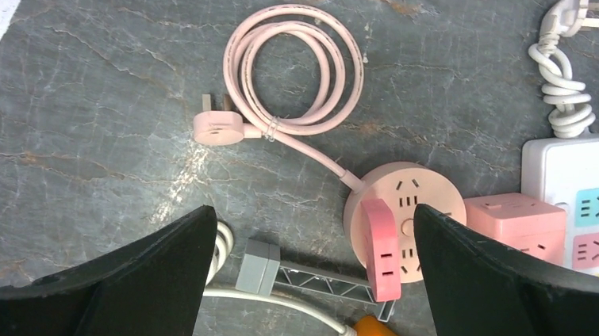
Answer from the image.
Q: L/R offset to the pink adapter at [516, 219] from the tips? (Unit: centimetres)
A: For the pink adapter at [516, 219]: 15.3 centimeters right.
Q: depth from camera for the long white power strip at [573, 166]
(Unit: centimetres)
A: Close to 28.8 centimeters.
Q: What's the along-axis gap between the gripper tips and the pink adapter at [516, 219]? (Unit: centimetres)
A: The pink adapter at [516, 219] is 5.5 centimeters ahead.
Q: Is it a move to the right to line the TCP up with the long white power strip at [573, 166]?
A: yes
